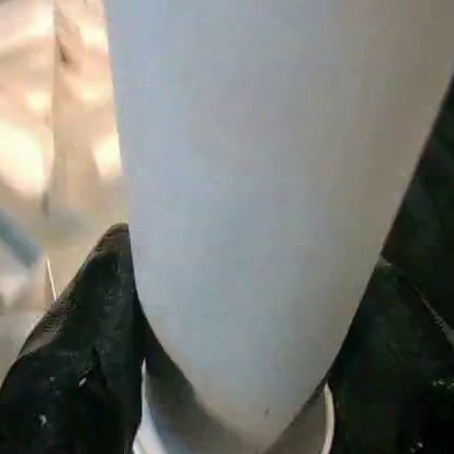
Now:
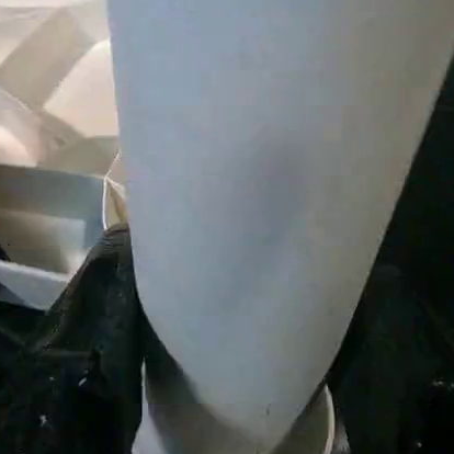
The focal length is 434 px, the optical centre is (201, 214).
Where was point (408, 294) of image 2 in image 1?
on the gripper
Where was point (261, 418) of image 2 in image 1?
moved
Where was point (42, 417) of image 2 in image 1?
on the gripper
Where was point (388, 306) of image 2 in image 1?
on the gripper
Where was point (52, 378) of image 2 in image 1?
on the gripper
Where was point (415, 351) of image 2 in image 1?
on the gripper
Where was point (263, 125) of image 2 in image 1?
out of view
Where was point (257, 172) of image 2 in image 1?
out of view
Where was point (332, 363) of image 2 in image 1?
on the gripper
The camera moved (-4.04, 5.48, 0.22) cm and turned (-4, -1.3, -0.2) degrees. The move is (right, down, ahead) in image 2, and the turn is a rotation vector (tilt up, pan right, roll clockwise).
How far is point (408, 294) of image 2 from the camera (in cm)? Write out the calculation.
In image 1: it moves with the camera, so can't triangulate
Depth by eye ≈ 7.0 cm
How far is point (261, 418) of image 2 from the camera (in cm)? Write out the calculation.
In image 1: it moved, so can't triangulate
Depth by eye ≈ 7.6 cm
